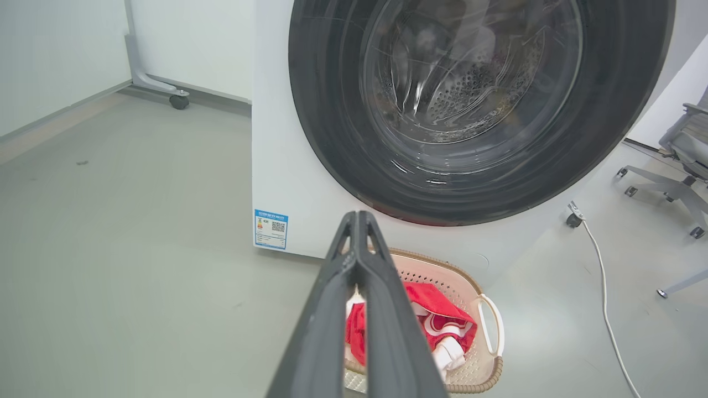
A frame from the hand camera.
* **the basket at pixel [437, 275] distance to camera:** 56 cm
* **the spot at pixel [518, 350] distance to camera:** 62 cm
* **the spot at pixel [440, 127] distance to camera:** 46 cm
* **the spot at pixel [139, 343] distance to camera:** 45 cm
* **the spot at pixel [95, 370] distance to camera:** 41 cm
* **the spot at pixel [196, 370] distance to camera:** 45 cm
